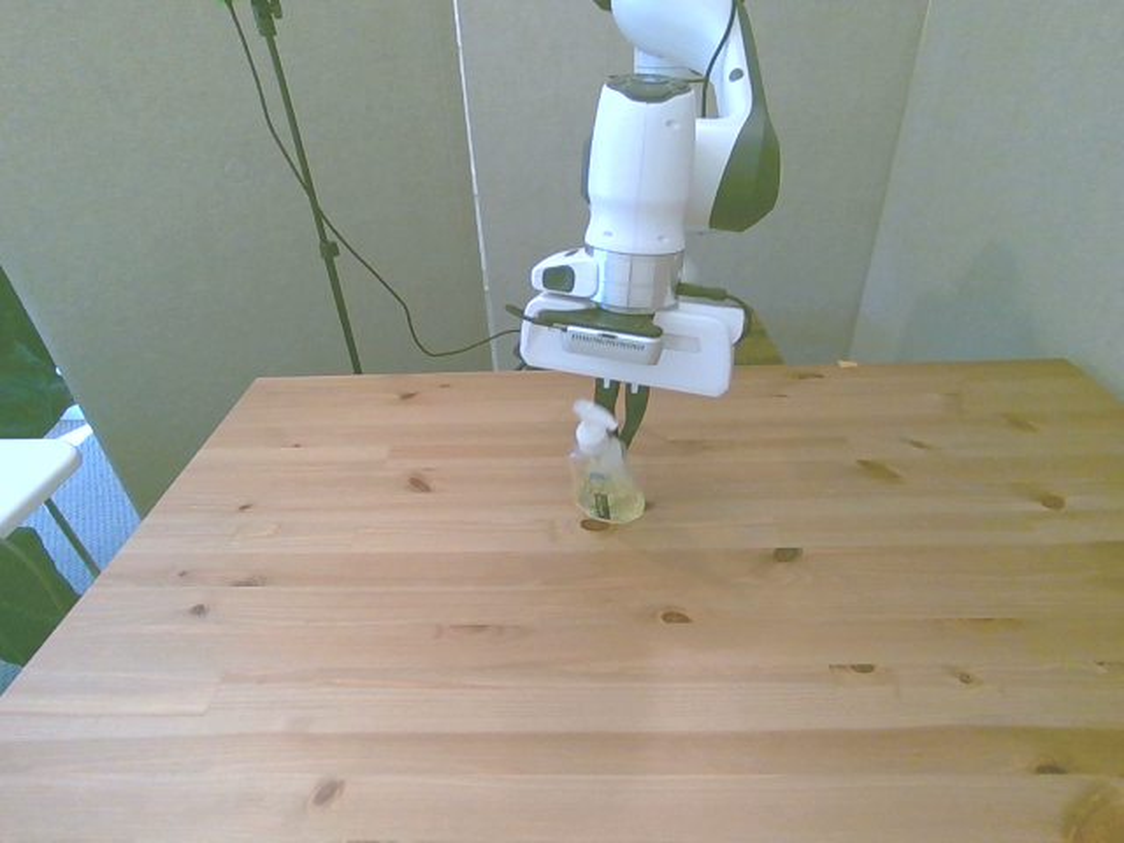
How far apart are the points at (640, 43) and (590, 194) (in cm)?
27.6
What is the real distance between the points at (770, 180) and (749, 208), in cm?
2.9
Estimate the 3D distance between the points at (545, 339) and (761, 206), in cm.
22.9
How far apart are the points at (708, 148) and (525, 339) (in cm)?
23.4
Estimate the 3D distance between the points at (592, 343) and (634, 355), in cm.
4.1
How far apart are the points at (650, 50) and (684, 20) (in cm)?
5.7
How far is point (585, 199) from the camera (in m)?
0.619
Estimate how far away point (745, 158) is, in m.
0.596
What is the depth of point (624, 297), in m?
0.577
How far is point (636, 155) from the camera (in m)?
0.528
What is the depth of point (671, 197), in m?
0.546
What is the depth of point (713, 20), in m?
0.668
